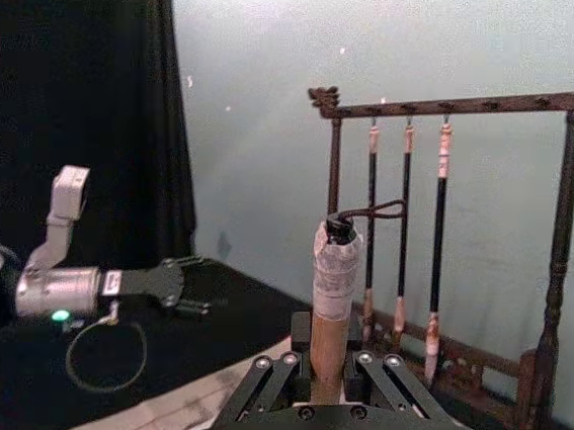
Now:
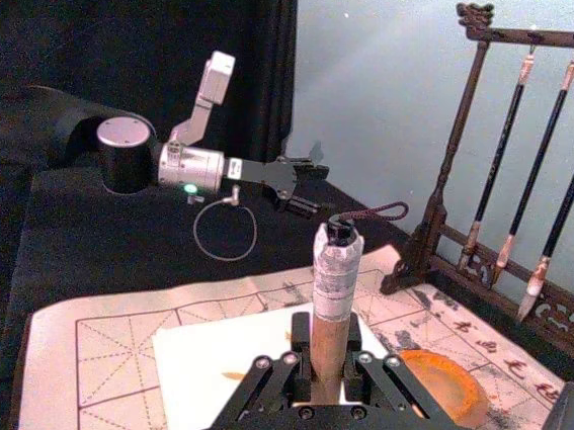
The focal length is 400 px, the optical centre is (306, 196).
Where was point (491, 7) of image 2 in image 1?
[335, 89]
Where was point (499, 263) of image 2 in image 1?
[397, 328]
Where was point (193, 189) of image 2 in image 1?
[64, 315]
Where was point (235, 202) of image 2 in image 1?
[114, 321]
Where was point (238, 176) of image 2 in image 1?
[116, 290]
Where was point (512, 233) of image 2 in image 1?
[401, 294]
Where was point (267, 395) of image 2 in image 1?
on the gripper
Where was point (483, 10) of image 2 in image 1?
[329, 92]
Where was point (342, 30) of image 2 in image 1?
[227, 123]
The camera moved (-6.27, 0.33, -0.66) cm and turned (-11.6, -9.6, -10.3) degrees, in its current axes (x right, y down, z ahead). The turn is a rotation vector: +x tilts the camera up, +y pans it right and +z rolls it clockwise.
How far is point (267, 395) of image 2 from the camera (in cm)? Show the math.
In image 1: it moves with the camera, so can't triangulate
Estimated depth ≈ 11.8 cm
